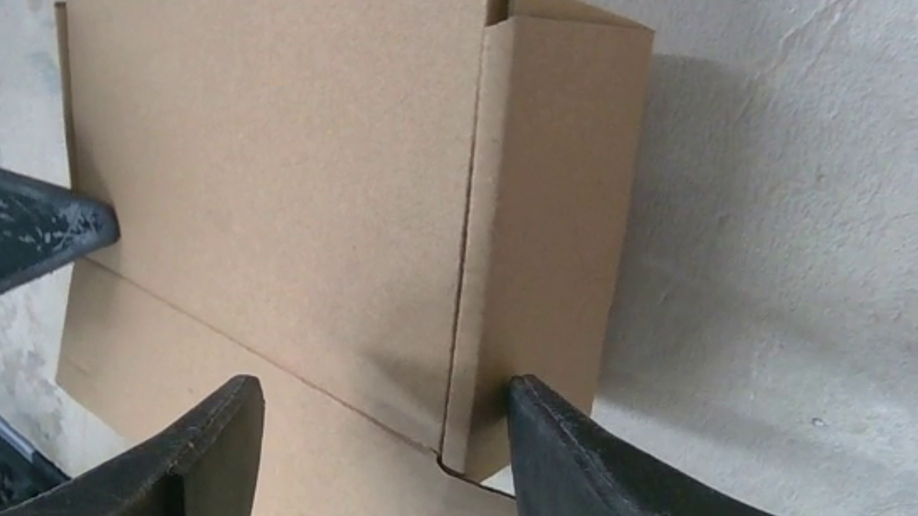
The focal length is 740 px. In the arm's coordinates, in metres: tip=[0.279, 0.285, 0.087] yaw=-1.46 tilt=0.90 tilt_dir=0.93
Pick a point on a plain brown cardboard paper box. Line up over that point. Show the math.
Plain brown cardboard paper box: pixel (353, 134)
Spot straight below the gripper: (398, 380)
Gap right in the picture ≈ -0.017 m
Gap up in the picture ≈ 0.049 m
Picture right, in the arm's axes = (cos(yaw), sin(yaw)) = (cos(-1.46), sin(-1.46)) = (0.111, -0.994)
Picture up, in the arm's axes = (-sin(yaw), cos(yaw)) = (0.994, 0.111)
Move = gap right × picture right + gap up × picture up = -0.017 × (0.111, -0.994) + 0.049 × (0.994, 0.111) = (0.047, 0.022) m
New position = tip + move = (0.279, 0.285) + (0.047, 0.022) = (0.326, 0.307) m
Distance to move = √(0.047² + 0.022²) = 0.052 m
Already lined up (within 0.02 m)? 0.052 ≥ 0.02, so no
